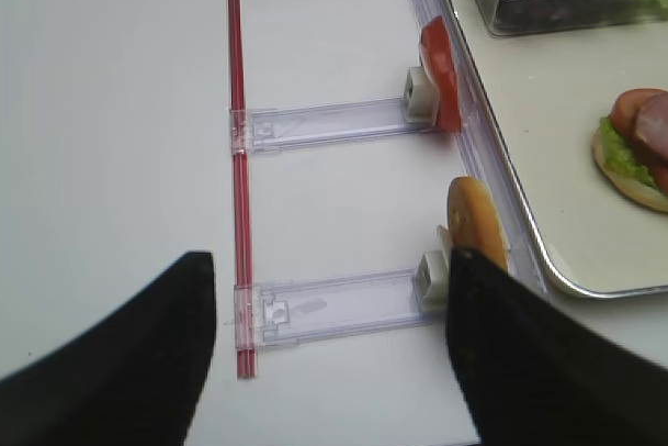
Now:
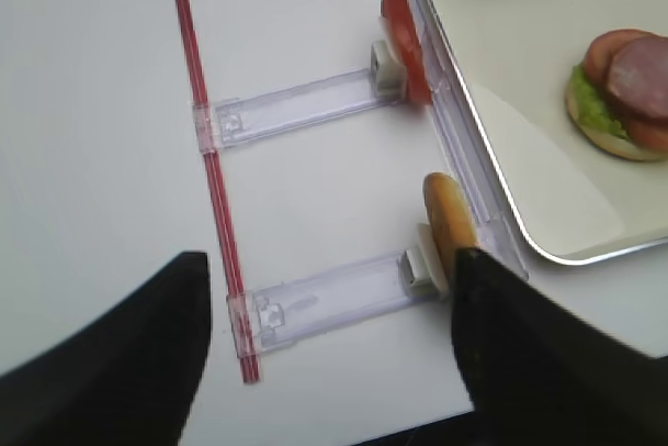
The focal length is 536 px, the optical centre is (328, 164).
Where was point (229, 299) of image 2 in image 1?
[236, 289]
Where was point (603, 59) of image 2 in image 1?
[630, 110]
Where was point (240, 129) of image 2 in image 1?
[272, 136]
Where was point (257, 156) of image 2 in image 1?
[284, 162]
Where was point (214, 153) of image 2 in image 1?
[243, 154]
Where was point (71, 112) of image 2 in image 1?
[114, 102]
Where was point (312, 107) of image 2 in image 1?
[343, 125]
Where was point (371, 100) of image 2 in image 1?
[401, 125]
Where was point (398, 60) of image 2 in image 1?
[433, 82]
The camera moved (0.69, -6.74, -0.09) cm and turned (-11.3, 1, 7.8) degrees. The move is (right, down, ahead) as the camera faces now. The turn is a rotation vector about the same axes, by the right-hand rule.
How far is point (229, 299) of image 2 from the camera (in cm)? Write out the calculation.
Same point in image 1: (236, 289)
Lens distortion: small
Without the rotation = (236, 289) rotated by (11.3, -1, -7.8) degrees = (239, 193)
Disparity in y = 193 - 299 = -106 px
Pixels from centre = 193 - 164 = 29 px
Depth = (focal length × move down - pixels from centre × move ahead) / disparity = (536 × (-6.74) - 29 × (-0.09)) / (-106) = (-3612.64 - (-2.61)) / (-106) = -3610.03 / (-106) = 34.1 cm
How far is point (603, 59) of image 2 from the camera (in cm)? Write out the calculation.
Same point in image 1: (630, 110)
Lens distortion: small
Without the rotation = (630, 110) rotated by (11.3, -1, -7.8) degrees = (614, -41)
Disparity in y = -41 - 59 = -100 px
Pixels from centre = -41 - 164 = -205 px
Depth = (focal length × move down - pixels from centre × move ahead) / disparity = (536 × (-6.74) - (-205) × (-0.09)) / (-100) = (-3612.64 - 18.45) / (-100) = -3631.09 / (-100) = 36.3 cm
